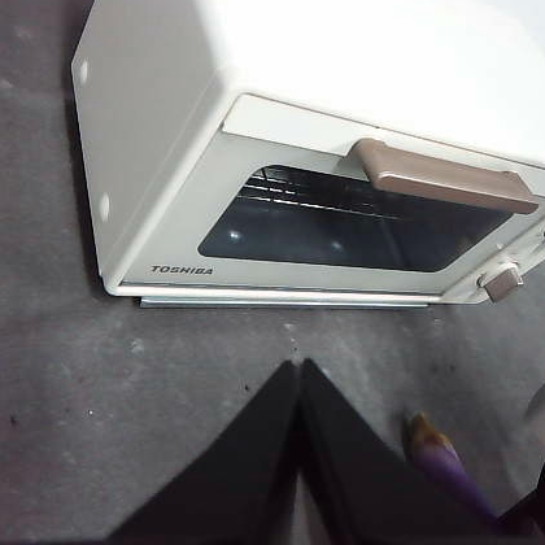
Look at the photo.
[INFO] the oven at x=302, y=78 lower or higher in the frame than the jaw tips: Higher.
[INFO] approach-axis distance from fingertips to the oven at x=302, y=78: 17.3 centimetres.
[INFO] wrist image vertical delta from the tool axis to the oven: Up: 4.3 centimetres.
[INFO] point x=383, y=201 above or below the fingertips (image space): Above.
